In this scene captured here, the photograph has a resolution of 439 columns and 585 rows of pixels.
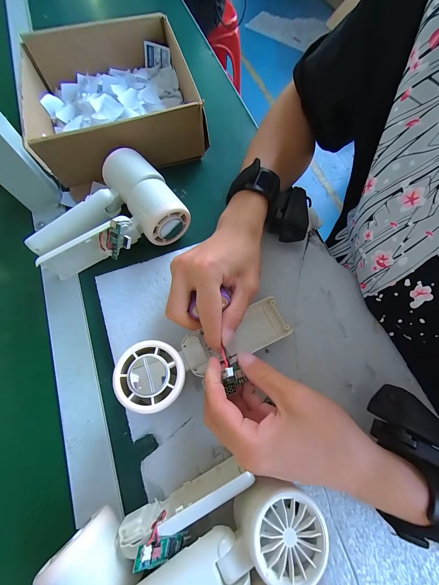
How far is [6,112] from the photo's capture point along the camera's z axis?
0.638m

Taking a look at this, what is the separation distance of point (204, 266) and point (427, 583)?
1.016 feet

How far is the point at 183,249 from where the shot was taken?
0.946 ft

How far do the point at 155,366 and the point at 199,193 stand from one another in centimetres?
24.4

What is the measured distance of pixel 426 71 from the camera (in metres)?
0.170

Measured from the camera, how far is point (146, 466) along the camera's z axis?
217 mm

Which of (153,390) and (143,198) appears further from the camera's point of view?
(143,198)

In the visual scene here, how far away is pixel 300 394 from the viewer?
0.563ft

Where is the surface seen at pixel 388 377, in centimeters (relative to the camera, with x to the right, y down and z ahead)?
(17.2, 8.7, 24.6)

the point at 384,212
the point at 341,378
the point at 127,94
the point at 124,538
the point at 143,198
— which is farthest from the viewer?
the point at 127,94

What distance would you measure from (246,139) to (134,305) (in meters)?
0.297

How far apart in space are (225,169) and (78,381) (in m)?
0.332

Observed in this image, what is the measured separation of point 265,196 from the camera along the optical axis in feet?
0.839

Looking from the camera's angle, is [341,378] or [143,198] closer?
[341,378]

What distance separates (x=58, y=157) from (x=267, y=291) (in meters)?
0.289

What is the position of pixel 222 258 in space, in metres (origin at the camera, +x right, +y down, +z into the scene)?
(0.003, -0.028, 0.200)

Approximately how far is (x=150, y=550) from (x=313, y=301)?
9.73 inches

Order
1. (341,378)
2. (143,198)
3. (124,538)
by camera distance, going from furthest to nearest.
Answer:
(143,198)
(341,378)
(124,538)

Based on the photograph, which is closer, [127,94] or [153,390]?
[153,390]

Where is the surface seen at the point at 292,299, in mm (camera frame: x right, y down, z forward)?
(82, 8, 271)

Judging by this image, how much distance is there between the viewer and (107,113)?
324mm

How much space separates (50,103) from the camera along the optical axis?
34.6 cm

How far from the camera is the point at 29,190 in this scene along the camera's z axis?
0.942 ft
